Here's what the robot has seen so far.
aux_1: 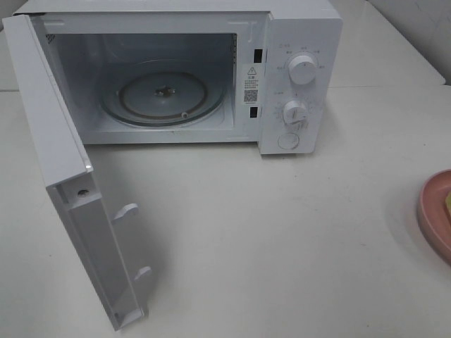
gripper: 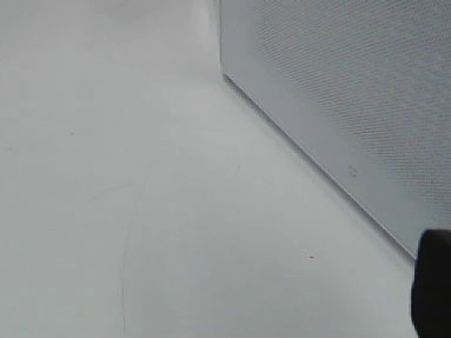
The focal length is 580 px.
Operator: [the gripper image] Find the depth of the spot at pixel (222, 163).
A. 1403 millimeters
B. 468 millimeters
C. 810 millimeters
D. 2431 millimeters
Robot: B
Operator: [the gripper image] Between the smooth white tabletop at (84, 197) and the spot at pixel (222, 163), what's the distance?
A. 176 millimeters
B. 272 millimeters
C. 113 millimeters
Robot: C
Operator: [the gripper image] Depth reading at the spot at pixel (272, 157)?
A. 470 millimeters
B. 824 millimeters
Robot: A
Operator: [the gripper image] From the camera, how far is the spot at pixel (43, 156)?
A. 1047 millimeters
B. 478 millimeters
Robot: B
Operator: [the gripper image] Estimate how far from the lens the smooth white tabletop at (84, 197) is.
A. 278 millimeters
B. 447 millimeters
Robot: B
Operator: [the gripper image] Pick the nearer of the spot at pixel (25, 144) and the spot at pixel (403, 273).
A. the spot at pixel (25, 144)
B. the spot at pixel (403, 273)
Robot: B
